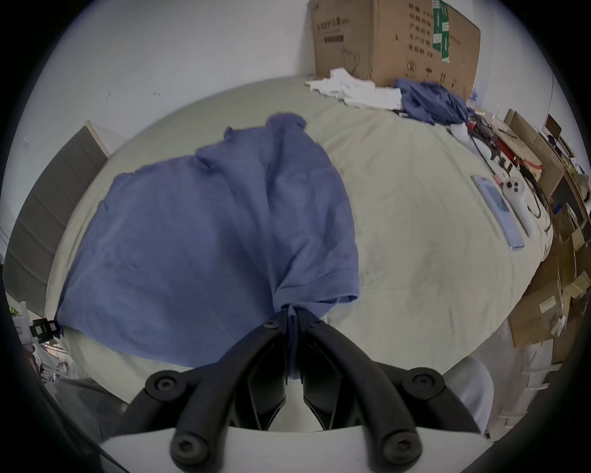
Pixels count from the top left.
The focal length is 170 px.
Query: Guess how far point <403, 332> is from the lens. In meters, please. Format: JSON
Result: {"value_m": 0.111}
Query: Which is farther away in this picture, point <426, 153> or point <404, 339>? Format: JSON
Result: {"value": "point <426, 153>"}
Query: Point <267, 311> closer than point <363, 231>? Format: JSON
Result: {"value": true}
Query: Please tell me the depth of point <429, 300> as seen from the camera. In meters, please. Format: JSON
Result: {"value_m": 0.119}
Query: How far would I have to move to get from point <404, 339> to point <395, 363> in a straight line? In meters, please. Format: JSON
Result: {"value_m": 0.022}
Query: From the viewpoint of this shot, is point <395, 363> under 0.04 m away? Format: JSON
Result: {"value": false}
Query: Straight-line distance, point <363, 231> to point <403, 332>? In meters, please. Format: JSON
Result: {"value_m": 0.100}
